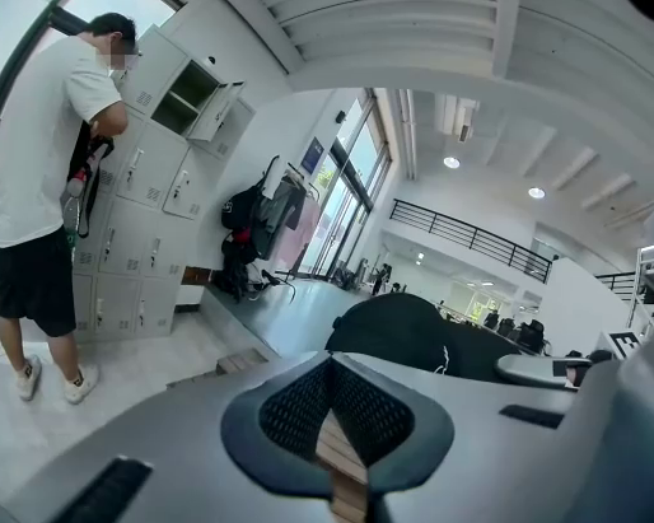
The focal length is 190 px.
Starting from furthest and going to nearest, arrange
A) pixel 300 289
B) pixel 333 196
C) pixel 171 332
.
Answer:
1. pixel 333 196
2. pixel 300 289
3. pixel 171 332

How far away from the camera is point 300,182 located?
6.942 ft

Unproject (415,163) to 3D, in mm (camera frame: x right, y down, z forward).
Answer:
(2987, -3318, 5731)

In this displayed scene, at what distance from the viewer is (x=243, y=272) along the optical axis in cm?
189.0

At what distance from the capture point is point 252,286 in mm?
2105

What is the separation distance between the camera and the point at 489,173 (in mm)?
5178

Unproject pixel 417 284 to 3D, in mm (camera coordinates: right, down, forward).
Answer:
(3467, 878, 6880)

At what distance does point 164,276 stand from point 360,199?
15.718ft

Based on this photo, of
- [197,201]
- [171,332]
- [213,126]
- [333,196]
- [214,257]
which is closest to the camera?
[213,126]

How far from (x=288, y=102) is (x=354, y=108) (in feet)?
7.423

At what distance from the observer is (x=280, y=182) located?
1946 mm

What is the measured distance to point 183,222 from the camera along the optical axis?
1093mm

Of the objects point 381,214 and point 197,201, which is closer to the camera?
point 197,201

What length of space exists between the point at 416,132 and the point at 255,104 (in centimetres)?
555.1

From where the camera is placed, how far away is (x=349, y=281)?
17.815ft

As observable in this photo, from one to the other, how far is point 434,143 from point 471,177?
6.179 feet

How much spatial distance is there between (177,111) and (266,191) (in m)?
1.079

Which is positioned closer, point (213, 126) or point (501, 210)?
point (213, 126)

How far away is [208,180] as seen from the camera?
1116mm

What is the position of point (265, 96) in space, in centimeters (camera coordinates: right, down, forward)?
(-62.2, -166.9, 152.5)

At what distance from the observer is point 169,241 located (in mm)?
1056

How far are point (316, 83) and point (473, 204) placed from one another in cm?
650.3

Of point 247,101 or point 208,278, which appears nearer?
point 247,101
